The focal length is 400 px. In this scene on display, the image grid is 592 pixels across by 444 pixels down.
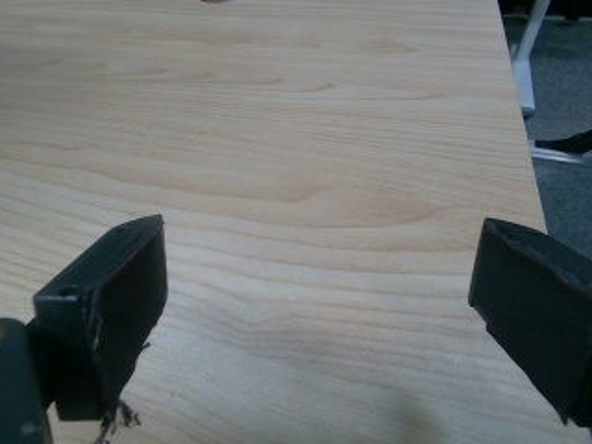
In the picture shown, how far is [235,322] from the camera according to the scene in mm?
137

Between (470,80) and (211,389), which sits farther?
(470,80)

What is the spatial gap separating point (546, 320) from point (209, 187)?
145 millimetres

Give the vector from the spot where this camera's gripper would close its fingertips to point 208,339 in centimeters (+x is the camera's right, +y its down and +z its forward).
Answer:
(-3.3, 3.3, 2.0)

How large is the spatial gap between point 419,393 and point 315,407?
3.1 centimetres

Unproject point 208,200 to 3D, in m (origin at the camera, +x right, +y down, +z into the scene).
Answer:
(-0.040, -0.010, 0.181)

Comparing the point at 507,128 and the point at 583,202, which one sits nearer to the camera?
the point at 507,128

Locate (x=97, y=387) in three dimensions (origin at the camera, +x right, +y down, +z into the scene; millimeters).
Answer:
(-34, 28, 67)

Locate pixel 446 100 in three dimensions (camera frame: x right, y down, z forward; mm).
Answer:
(87, -70, 236)

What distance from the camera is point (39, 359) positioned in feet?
0.21

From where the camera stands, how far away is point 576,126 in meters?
1.25

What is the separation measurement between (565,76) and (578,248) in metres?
0.86

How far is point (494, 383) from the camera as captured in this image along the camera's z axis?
0.400ft

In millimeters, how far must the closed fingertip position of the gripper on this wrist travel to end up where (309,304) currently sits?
37

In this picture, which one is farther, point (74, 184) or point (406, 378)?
point (74, 184)

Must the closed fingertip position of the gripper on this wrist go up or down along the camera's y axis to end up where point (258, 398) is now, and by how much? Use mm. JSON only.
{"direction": "down", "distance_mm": 46}

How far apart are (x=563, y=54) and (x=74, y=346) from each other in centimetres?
198.7

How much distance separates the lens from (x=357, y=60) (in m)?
0.28

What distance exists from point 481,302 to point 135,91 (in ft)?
0.79

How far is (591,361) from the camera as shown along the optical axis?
66mm

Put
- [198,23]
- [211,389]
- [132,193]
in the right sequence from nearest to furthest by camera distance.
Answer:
[211,389], [132,193], [198,23]

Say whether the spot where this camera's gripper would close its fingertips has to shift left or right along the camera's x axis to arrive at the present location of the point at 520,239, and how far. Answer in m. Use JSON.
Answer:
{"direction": "right", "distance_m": 0.042}

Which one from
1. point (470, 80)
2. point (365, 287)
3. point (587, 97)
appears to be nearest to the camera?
point (365, 287)

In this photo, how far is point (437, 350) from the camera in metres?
0.13

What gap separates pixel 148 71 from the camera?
27.6 centimetres

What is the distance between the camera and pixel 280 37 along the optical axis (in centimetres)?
30.8

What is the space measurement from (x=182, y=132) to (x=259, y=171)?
5.8 cm
